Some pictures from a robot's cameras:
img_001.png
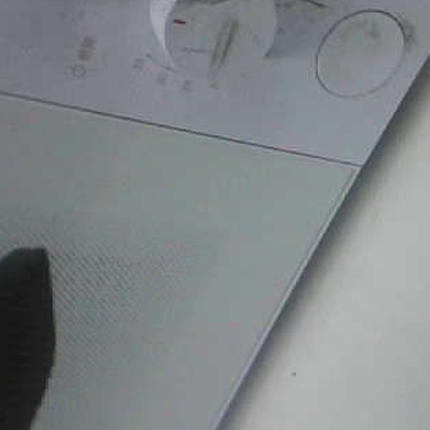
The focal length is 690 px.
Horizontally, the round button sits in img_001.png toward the right.
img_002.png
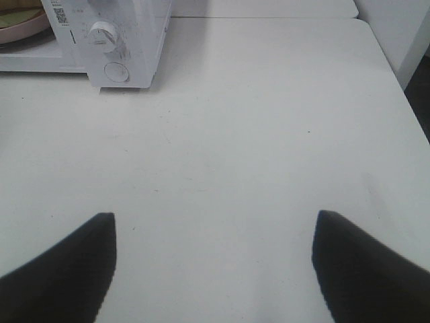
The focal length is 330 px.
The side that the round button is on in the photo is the left.
